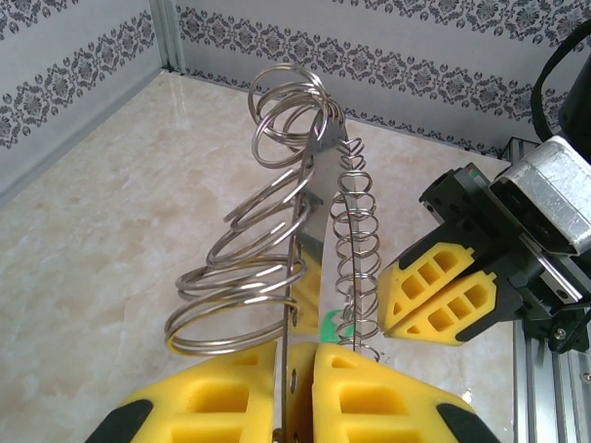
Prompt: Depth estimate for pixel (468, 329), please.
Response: 202 mm

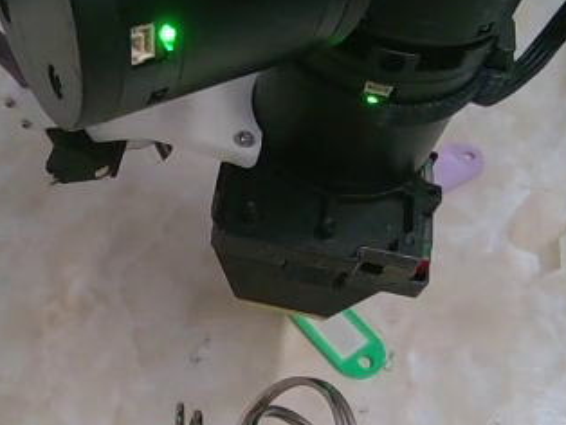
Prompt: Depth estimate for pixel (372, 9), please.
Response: 157 mm

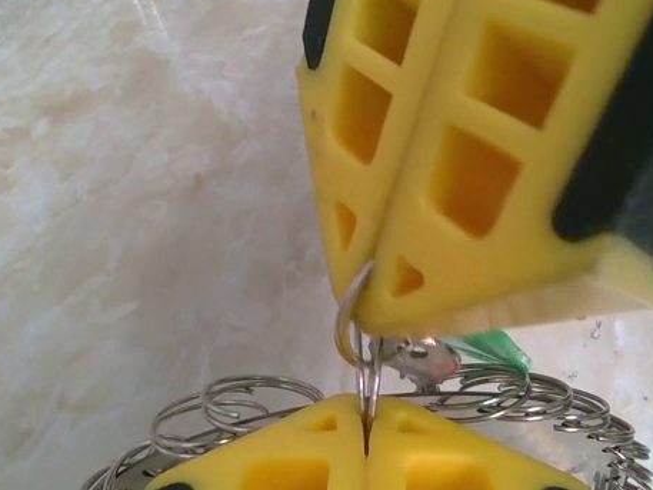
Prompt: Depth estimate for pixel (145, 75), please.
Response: 397 mm

